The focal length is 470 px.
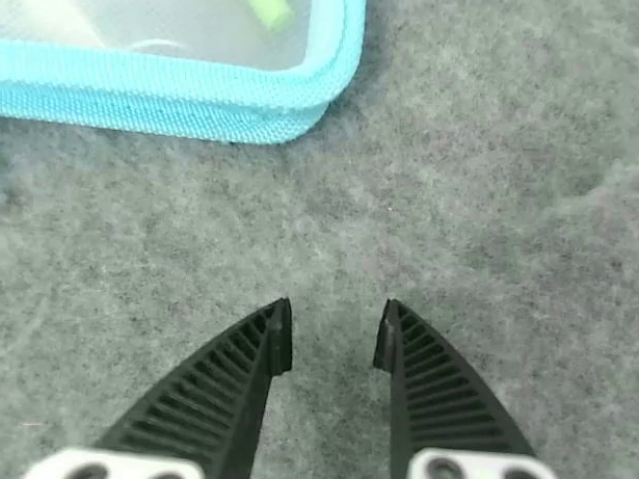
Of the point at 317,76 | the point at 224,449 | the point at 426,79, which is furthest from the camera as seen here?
the point at 426,79

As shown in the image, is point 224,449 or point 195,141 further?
point 195,141

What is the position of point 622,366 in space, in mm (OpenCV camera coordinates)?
(91, 38, 138)

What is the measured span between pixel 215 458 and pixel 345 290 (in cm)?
6.8

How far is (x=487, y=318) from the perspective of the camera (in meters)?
0.138

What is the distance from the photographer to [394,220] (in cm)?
14.0

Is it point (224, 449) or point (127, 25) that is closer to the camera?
point (224, 449)

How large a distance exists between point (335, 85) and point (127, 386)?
10.1cm

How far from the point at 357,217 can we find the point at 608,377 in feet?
0.290

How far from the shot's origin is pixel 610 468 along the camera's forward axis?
135 millimetres

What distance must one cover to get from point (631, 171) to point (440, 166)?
0.061 m

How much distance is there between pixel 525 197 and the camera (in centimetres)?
14.3

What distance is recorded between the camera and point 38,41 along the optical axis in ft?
0.469

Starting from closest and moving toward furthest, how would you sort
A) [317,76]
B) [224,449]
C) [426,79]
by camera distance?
[224,449] < [317,76] < [426,79]

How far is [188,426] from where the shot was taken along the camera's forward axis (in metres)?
0.086

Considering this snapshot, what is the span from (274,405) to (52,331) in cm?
6.6

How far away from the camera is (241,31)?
14.6 cm

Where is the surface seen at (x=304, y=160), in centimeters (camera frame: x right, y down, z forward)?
(-0.4, -2.4, 14.2)

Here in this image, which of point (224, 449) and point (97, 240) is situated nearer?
point (224, 449)

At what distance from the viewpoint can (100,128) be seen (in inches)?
5.52

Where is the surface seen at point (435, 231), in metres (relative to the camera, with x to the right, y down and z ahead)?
(0.035, -0.003, 0.141)

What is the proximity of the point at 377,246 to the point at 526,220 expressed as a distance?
1.83 inches

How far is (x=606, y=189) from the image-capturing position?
0.144m
